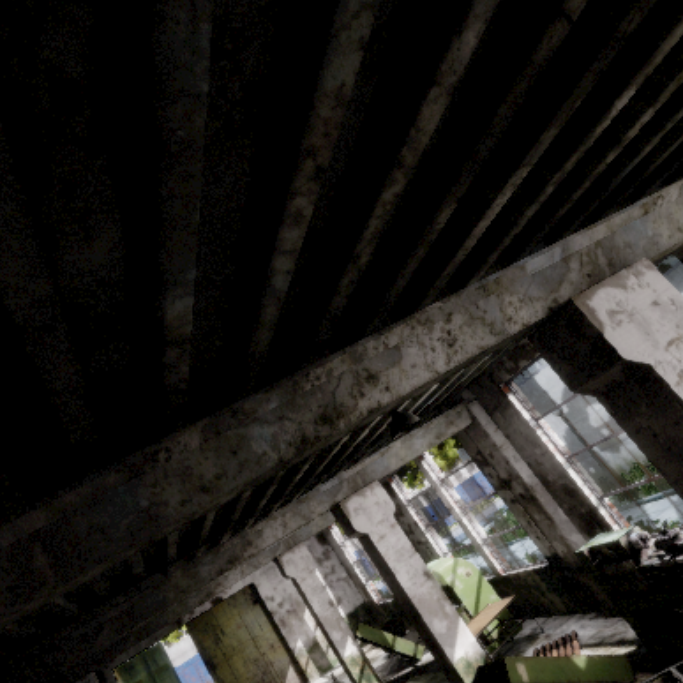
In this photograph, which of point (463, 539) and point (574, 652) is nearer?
point (574, 652)

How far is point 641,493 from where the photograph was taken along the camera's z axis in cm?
1783

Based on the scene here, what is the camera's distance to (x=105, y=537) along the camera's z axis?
8.88 feet

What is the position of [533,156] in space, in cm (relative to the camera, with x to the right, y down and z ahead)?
(96, -94, 327)

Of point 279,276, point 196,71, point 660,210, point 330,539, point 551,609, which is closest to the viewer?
point 196,71

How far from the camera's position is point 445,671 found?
28.9ft

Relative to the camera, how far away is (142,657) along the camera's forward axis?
1831 cm

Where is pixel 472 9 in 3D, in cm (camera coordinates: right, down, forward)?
(37, -100, 194)

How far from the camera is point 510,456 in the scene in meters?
10.6

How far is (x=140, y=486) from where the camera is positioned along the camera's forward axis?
2.84 m

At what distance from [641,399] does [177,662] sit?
45.2 metres

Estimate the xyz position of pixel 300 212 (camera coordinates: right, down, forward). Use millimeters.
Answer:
(-178, -490, 2260)

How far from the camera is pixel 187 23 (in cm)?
131

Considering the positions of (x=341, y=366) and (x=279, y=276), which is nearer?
(x=279, y=276)

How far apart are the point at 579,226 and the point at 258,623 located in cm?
1823

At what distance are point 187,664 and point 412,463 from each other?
98.1ft

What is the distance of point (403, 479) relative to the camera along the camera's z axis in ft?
199

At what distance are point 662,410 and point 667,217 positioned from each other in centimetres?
171

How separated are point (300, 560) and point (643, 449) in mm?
11513

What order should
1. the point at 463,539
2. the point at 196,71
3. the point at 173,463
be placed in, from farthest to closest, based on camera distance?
the point at 463,539 → the point at 173,463 → the point at 196,71

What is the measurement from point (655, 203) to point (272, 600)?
60.1 feet

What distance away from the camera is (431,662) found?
13.2 meters

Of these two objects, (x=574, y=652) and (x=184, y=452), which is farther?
(x=574, y=652)
